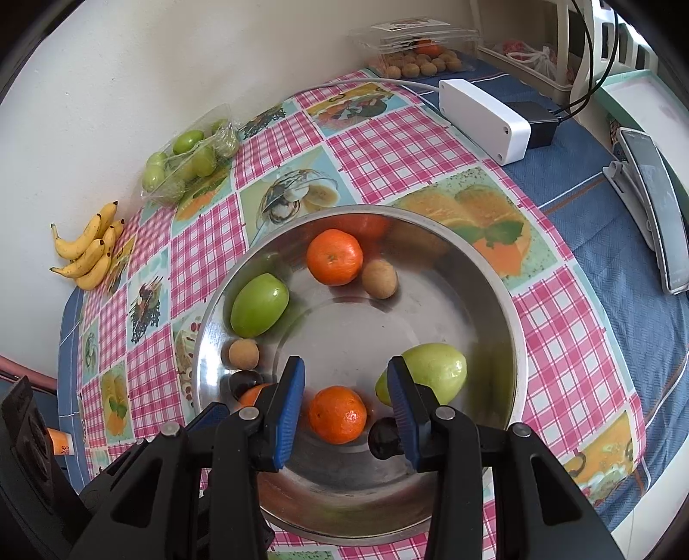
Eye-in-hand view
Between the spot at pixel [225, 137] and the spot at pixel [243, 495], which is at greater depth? The spot at pixel [225, 137].
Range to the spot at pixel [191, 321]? 9.7 inches.
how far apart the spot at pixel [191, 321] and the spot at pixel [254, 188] 6.6 inches.
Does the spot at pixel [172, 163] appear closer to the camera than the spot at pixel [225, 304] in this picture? No.
